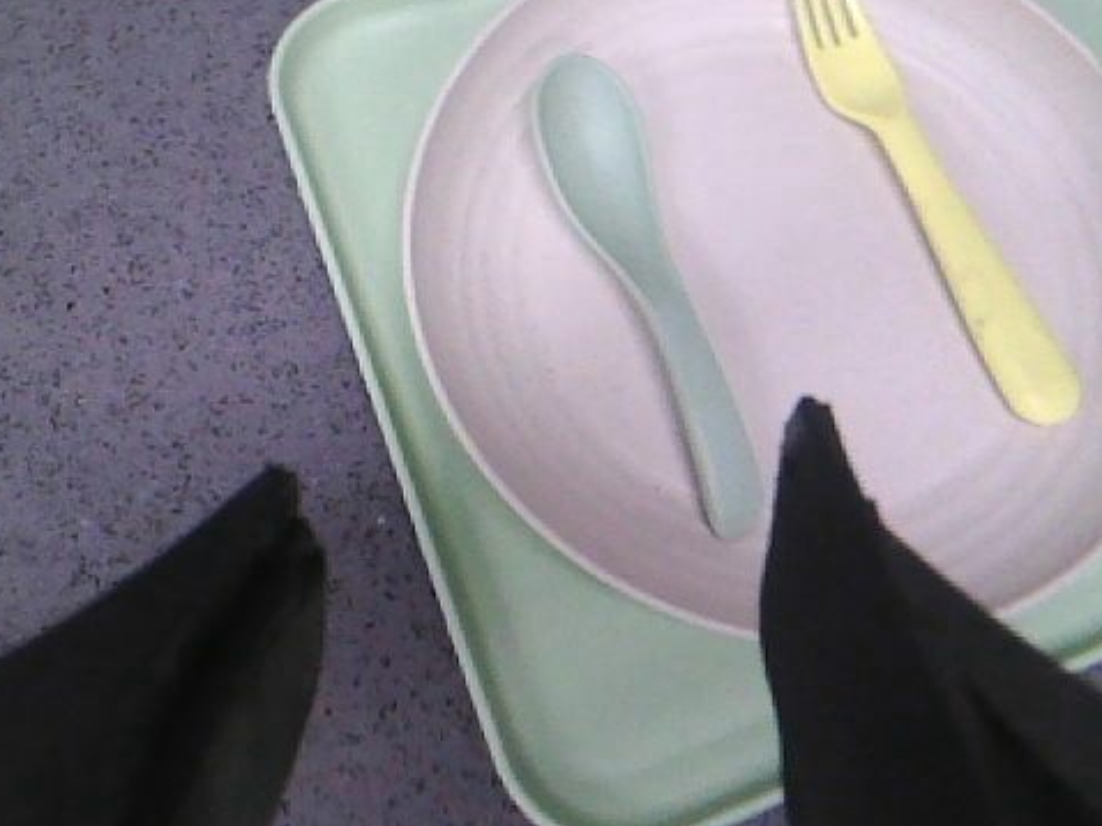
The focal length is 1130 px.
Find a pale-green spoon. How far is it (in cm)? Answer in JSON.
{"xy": [642, 273], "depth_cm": 33.4}
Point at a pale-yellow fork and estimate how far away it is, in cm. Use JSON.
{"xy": [941, 241], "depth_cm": 34.8}
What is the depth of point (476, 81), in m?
0.34
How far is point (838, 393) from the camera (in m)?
0.34
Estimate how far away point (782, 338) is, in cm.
34.1
